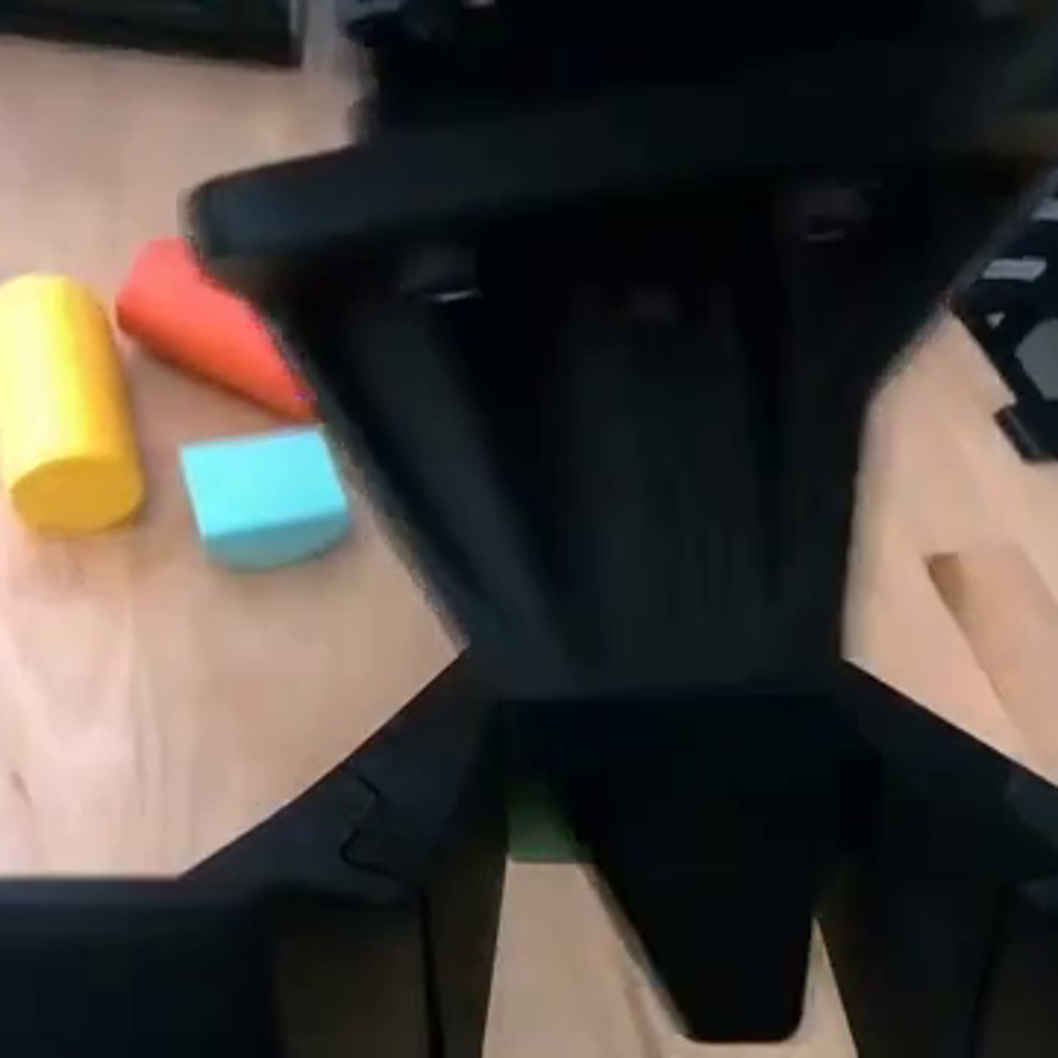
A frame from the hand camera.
Query: If we keep only the pixel columns to the left of the yellow block at (66, 430)'s center, is the light blue block at (263, 480)'s center kept?
Result: no
Query: If a robot misplaced the light blue block at (263, 480) onto the yellow block at (66, 430)'s location, which direction in the image fixes it, left or right?
Result: right
